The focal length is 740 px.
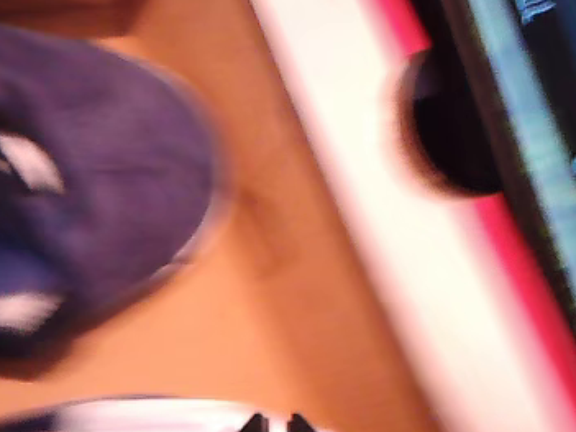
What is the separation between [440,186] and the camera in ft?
0.701

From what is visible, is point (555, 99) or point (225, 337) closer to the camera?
point (555, 99)

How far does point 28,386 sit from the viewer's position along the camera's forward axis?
225 mm

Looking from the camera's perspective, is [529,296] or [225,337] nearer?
[529,296]

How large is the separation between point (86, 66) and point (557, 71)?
0.134 meters

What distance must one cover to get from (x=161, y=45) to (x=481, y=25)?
120mm

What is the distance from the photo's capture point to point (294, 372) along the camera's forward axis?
277 mm

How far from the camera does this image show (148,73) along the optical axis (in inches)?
9.60

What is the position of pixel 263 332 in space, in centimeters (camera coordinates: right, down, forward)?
(-0.9, 4.4, 28.1)

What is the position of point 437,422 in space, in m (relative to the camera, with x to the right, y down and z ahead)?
(0.046, 0.064, 0.227)

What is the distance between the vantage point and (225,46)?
25.7 centimetres

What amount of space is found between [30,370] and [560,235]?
16.1 cm

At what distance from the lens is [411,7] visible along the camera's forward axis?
221mm

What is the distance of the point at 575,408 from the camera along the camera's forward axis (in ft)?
0.645

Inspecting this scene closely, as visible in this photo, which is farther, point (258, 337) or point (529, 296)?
point (258, 337)

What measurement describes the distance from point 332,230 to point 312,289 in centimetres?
2.6

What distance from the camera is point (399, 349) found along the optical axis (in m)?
0.232

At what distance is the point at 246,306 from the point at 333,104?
9.1 centimetres

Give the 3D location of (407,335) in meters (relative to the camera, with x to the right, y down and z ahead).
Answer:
(0.037, 0.037, 0.227)

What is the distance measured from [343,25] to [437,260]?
0.073m

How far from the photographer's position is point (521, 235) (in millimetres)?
210
